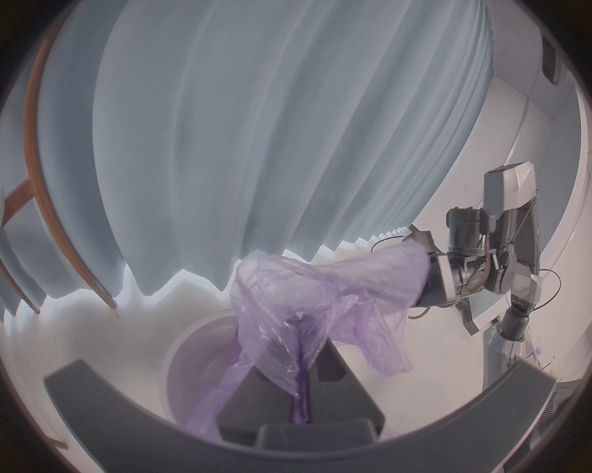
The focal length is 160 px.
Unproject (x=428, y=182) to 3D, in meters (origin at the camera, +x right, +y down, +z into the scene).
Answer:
(1.108, -0.462, 1.063)

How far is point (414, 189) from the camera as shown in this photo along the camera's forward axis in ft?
3.143

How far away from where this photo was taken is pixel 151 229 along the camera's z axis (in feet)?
0.829

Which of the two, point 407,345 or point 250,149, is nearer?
point 250,149

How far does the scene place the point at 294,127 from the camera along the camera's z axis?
24.2cm

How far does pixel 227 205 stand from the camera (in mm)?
268

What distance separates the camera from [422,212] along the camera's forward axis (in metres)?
1.704

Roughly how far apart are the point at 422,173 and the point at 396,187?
1.180 feet

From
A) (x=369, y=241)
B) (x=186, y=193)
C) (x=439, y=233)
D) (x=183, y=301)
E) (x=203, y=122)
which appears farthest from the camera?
(x=439, y=233)

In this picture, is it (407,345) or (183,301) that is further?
(407,345)

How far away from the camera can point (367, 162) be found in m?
0.416

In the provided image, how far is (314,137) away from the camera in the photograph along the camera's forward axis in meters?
0.244

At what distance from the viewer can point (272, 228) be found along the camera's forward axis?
1.215 feet

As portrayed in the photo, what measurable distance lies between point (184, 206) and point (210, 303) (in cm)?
34.2

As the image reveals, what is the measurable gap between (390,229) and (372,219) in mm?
644

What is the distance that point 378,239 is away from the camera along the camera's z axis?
119.4cm

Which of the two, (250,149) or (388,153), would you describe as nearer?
(250,149)

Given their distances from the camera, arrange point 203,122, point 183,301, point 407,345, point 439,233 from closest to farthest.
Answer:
point 203,122, point 183,301, point 407,345, point 439,233

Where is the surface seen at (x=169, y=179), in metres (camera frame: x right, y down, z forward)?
(-0.224, -0.103, 0.227)

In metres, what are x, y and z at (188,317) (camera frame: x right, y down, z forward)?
(-0.328, 0.244, 0.400)

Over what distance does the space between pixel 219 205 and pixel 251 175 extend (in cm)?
8.0

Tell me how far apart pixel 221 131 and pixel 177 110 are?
8.0cm

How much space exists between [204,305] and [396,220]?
1422 mm
